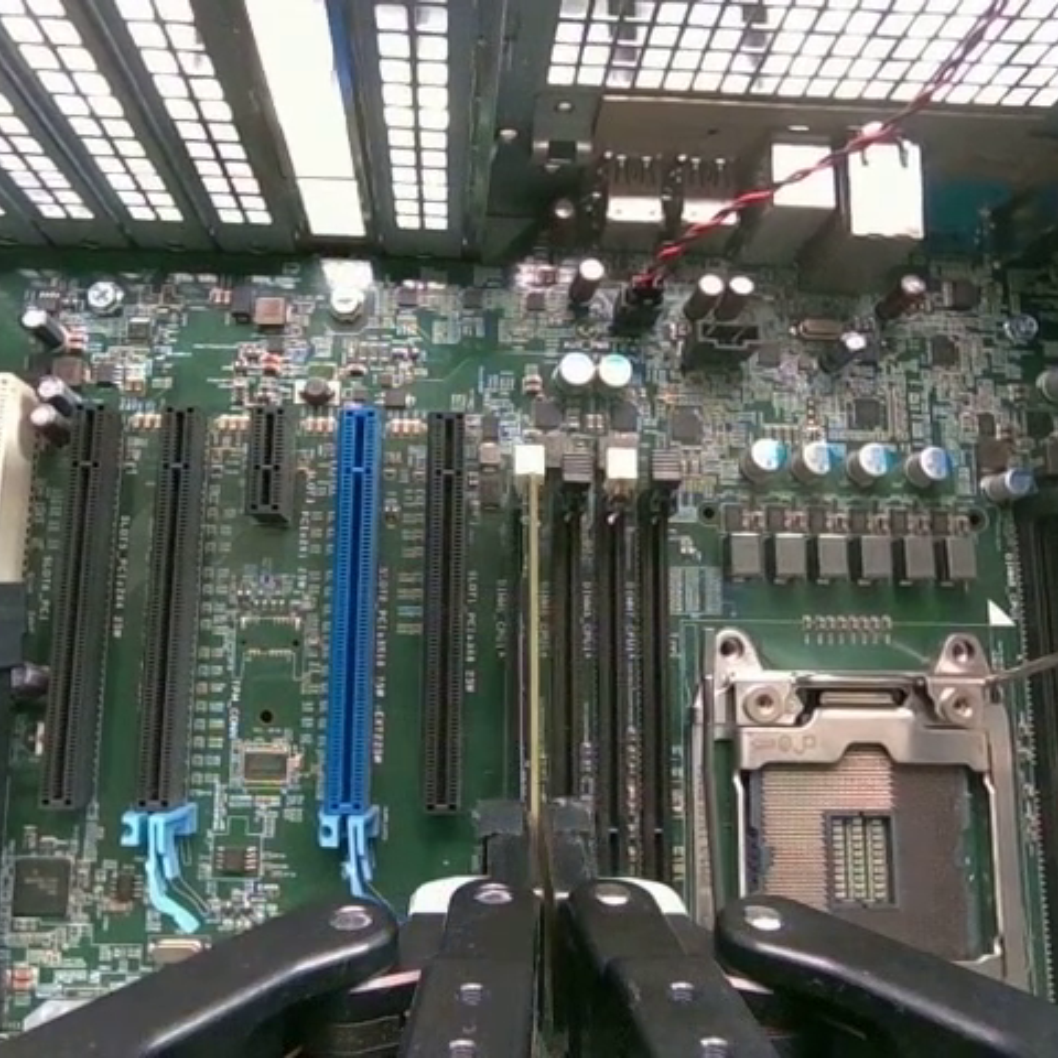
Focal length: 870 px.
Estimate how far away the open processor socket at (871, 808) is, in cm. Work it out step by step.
True span ≈ 6.6 cm
Endpoints: (735, 819), (1014, 797)
Span in pixels = √((1014 − 735)² + (819 − 797)²) = 280 px
Distance = focal length × true span ÷ span in pixels = 870 × 6.6 ÷ 280 = 20.5 cm
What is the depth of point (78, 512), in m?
0.19
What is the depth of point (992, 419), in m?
0.21
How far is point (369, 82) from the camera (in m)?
0.15
